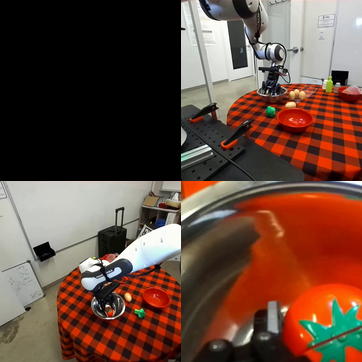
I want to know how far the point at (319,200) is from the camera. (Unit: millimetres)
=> It's roughly 139 mm from the lens.
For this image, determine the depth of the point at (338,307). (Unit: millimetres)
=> Somewhere near 148 mm.
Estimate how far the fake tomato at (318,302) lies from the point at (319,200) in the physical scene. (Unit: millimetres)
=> Straight line: 51 mm.
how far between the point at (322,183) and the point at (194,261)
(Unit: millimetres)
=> Approximately 72 mm.
